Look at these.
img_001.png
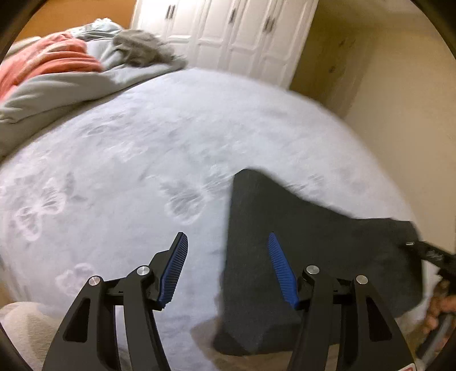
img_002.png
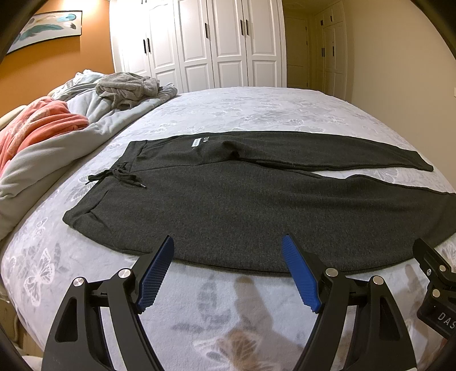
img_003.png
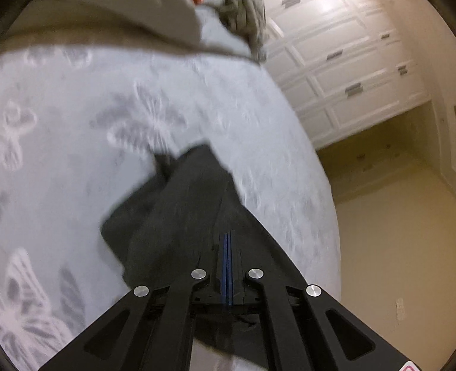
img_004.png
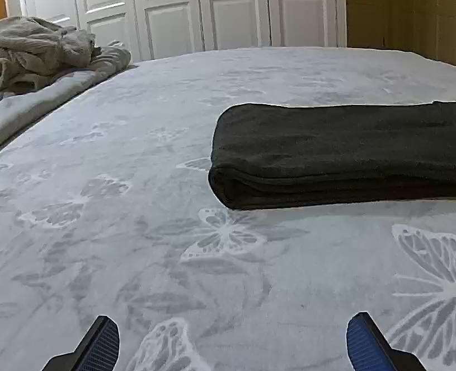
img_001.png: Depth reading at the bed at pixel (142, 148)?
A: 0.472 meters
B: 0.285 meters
B: 0.285 meters
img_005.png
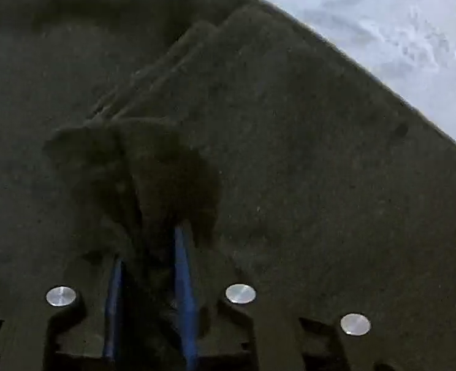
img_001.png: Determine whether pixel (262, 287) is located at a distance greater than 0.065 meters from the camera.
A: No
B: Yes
B: Yes
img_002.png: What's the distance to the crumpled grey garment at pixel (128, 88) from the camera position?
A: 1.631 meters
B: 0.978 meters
B: 0.978 meters
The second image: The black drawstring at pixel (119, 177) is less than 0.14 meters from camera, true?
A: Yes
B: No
B: No
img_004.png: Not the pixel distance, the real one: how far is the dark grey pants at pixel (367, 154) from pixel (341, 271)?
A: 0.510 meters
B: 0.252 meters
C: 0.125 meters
C: 0.125 meters
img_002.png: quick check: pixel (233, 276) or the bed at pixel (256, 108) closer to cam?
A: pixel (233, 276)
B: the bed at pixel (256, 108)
A: pixel (233, 276)
